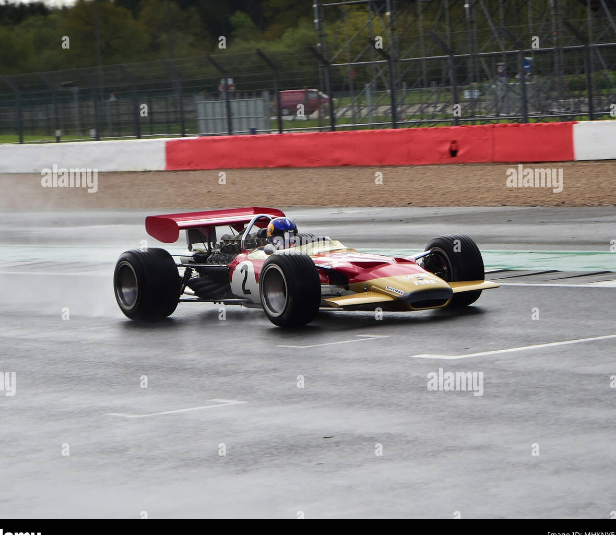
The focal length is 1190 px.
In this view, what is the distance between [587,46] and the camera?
23.8m

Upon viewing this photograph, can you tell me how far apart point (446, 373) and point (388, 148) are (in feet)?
58.7

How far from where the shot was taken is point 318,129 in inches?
1164

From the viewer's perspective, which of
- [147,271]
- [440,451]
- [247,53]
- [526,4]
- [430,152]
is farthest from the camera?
[526,4]

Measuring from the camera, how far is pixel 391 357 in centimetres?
913

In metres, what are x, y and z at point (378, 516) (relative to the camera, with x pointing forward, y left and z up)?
(5.24, -0.31, -1.09)

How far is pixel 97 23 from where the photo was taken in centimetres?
6453

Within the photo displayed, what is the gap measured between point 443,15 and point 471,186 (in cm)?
3571

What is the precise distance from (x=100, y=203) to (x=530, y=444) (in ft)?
76.8

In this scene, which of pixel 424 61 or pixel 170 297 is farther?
pixel 424 61

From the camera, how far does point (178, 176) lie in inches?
1163

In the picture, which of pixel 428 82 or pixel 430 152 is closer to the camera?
pixel 430 152

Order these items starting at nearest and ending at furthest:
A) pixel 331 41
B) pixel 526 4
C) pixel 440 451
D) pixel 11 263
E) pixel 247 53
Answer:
1. pixel 440 451
2. pixel 11 263
3. pixel 247 53
4. pixel 526 4
5. pixel 331 41

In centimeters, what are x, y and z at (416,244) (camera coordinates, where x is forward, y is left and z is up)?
(1695, -154, 33)

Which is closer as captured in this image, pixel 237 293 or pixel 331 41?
pixel 237 293

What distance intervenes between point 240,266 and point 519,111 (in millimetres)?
18632

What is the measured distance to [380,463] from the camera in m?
6.13

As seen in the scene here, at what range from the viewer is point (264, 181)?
89.9 ft

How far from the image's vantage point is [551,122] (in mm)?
25460

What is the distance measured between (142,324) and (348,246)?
656 cm

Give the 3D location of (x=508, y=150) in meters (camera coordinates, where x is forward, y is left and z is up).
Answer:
(23.87, -4.01, 2.34)
